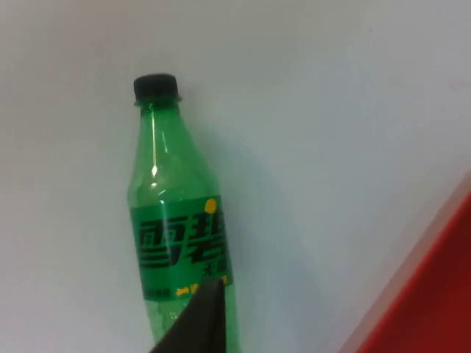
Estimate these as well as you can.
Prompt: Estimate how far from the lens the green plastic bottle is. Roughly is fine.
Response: Its depth is about 11 in.

